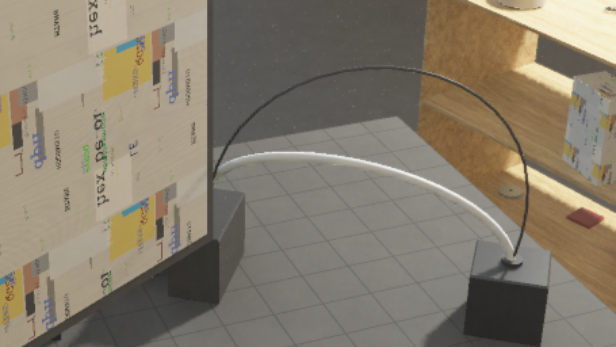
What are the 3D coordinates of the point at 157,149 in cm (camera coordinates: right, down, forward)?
(-13.1, -2.1, 111.5)

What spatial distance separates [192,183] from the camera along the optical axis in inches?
46.19

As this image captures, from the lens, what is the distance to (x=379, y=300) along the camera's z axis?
1408 millimetres

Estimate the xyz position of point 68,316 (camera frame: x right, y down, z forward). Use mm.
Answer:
(-204, 122, 1090)

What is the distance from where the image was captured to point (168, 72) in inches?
43.02

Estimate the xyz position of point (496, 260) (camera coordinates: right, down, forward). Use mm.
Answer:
(195, 90, 1347)

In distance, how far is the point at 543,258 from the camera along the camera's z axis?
135.5cm

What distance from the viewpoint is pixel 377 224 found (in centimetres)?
154.6

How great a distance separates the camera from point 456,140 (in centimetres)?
248.1

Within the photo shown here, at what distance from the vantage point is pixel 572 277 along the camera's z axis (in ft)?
4.797

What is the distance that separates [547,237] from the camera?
239.2 cm

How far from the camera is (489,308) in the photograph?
1334 millimetres
